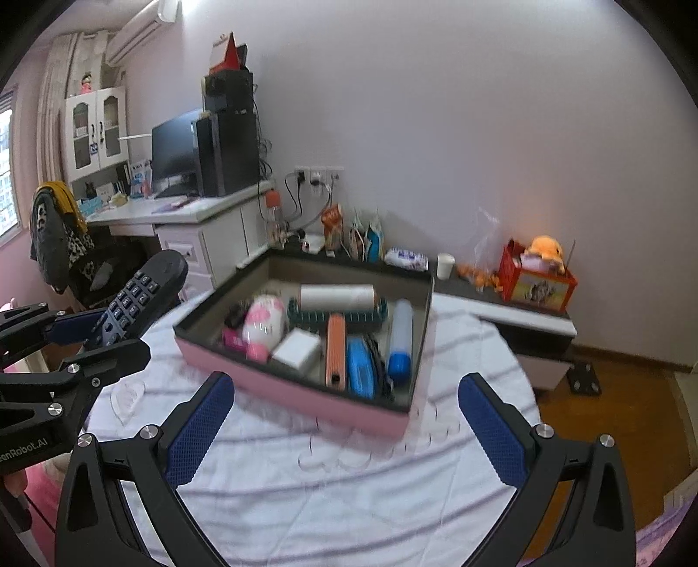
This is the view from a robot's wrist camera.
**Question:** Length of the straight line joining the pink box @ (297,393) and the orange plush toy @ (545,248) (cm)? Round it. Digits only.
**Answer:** 107

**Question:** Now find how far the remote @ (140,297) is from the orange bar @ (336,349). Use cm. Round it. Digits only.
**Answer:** 22

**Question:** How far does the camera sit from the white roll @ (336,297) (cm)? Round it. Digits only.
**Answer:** 35

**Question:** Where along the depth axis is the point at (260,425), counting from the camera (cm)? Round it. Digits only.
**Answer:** 24

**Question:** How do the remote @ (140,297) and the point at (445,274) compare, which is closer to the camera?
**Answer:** remote @ (140,297)

